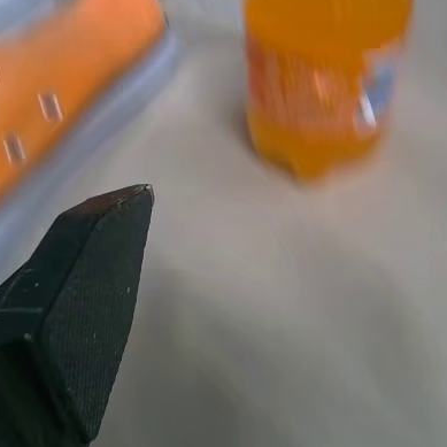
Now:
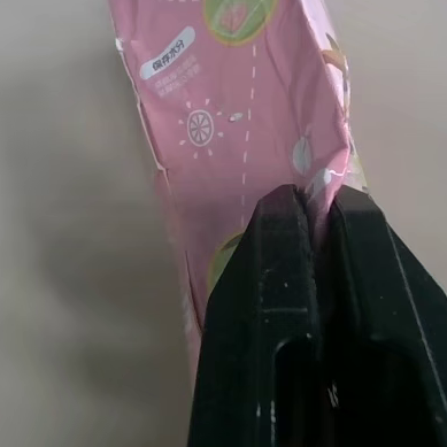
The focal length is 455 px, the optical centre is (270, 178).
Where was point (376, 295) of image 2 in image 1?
on the gripper
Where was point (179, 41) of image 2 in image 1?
out of view
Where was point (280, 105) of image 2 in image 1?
out of view
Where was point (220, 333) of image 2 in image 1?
on the gripper
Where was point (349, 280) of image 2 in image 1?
on the gripper
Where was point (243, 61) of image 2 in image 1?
out of view
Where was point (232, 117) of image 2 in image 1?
out of view
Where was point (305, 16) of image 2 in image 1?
out of view
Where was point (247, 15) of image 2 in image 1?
out of view
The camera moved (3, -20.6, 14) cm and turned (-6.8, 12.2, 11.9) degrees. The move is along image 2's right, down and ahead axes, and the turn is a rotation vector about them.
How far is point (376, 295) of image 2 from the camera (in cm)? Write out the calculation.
In image 1: it moves with the camera, so can't triangulate
Depth by eye: about 6.2 cm
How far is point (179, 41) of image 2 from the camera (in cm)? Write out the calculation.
In image 1: out of view, so can't triangulate
Depth by eye: about 13.6 cm
